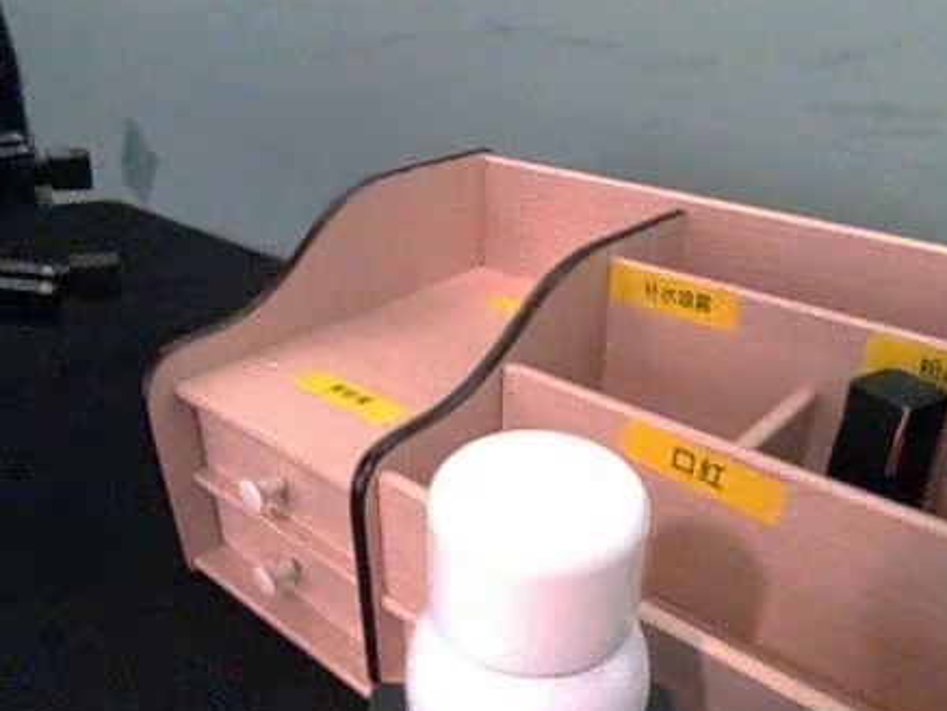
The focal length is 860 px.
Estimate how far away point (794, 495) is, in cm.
22.4
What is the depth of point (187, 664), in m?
0.31
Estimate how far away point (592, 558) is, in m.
0.12
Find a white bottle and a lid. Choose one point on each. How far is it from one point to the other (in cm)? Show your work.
White bottle: at (525, 653), depth ~ 12.4 cm
Lid: at (536, 512), depth ~ 12.1 cm
Gap across the image ~ 2.1 cm
Depth gap = 12.4 - 12.1 = 0.3 cm
Total distance = sqrt(gap across the image**2 + depth gap**2) = sqrt(2.1**2 + 0.3**2) = 2.1 cm
